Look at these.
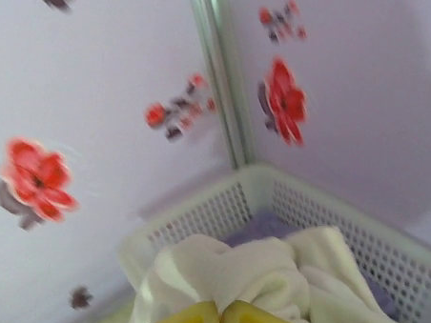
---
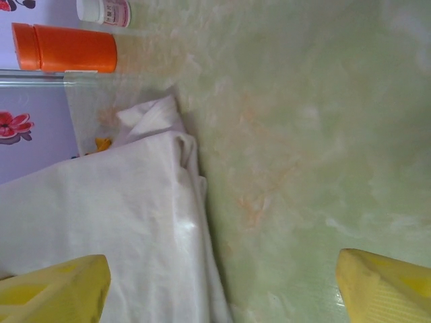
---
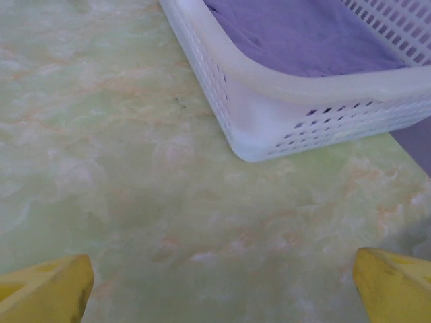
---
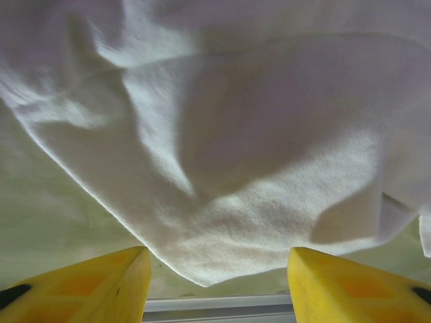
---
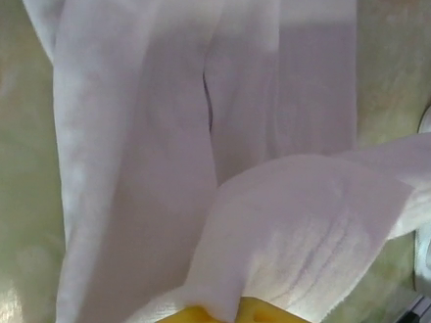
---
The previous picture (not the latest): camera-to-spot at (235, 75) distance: 8.0 centimeters
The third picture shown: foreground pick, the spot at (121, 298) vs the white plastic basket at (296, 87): The white plastic basket at (296, 87)
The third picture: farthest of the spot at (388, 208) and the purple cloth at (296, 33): The purple cloth at (296, 33)
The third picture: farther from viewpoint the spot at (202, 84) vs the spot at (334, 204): The spot at (202, 84)
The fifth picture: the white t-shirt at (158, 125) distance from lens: 19.5 centimeters
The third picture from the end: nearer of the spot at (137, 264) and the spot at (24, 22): The spot at (137, 264)
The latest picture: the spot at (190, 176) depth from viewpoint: 21.1 centimeters
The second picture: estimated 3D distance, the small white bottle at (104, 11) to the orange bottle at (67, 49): 7.3 centimeters
